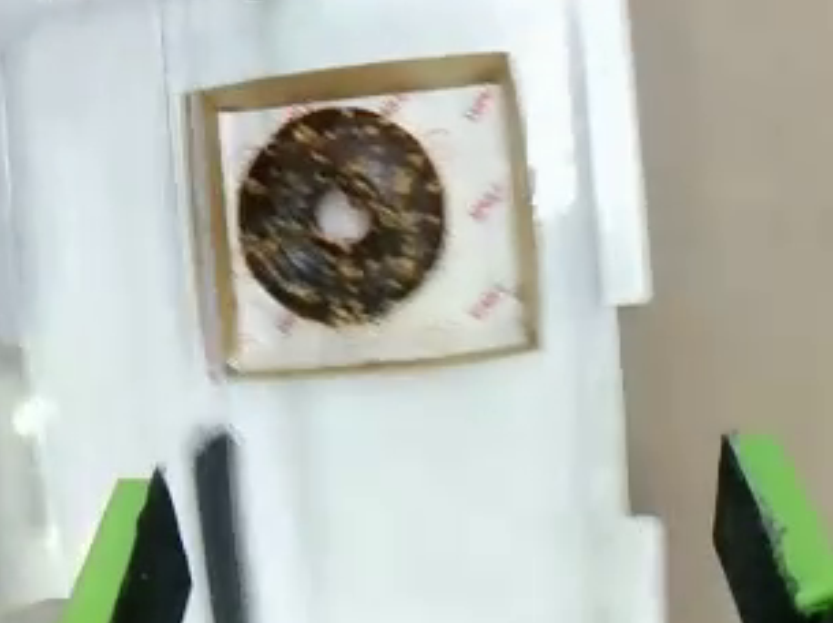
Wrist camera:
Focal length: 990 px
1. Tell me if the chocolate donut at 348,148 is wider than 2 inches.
Yes.
